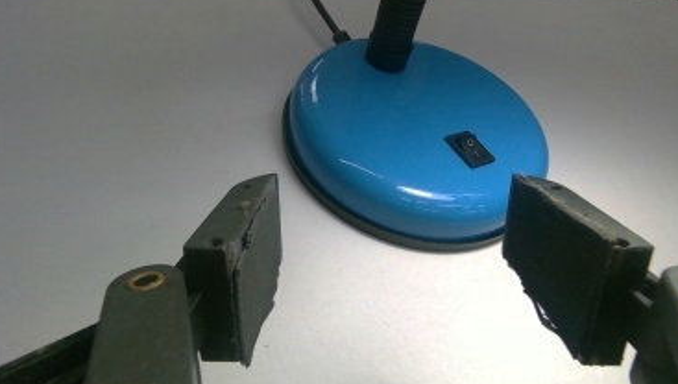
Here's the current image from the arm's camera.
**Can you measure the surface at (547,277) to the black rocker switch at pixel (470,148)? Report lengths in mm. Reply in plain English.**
Approximately 112 mm.

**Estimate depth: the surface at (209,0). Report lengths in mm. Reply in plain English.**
280 mm, roughly.

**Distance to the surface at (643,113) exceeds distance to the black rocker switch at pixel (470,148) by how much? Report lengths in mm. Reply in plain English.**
104 mm behind.

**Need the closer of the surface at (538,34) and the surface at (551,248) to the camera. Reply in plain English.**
The surface at (551,248) is the nearer one.

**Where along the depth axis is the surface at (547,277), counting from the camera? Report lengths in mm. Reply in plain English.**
82 mm or so.

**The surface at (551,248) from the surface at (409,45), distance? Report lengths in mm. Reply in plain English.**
That's roughly 158 mm.

